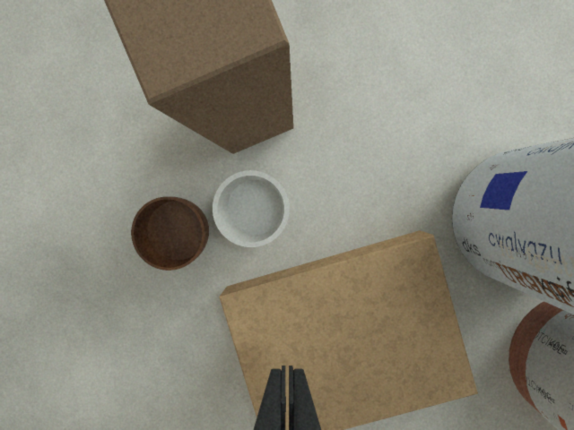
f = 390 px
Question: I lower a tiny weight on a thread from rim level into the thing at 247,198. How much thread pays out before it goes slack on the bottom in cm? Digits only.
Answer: 1.8

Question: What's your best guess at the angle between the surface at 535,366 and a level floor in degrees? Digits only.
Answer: 90

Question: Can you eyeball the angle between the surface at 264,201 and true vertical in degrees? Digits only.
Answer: 90

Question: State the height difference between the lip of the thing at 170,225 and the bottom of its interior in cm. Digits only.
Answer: 1.4

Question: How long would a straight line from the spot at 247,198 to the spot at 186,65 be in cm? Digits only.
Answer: 11.3

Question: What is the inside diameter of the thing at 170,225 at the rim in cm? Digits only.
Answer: 3.2

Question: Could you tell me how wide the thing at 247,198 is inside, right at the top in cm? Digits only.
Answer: 3.0

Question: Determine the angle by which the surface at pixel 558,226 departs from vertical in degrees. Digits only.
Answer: 0

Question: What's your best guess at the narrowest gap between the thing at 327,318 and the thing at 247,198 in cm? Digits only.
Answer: 1.7

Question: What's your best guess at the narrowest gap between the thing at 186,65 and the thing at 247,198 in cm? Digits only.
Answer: 1.2

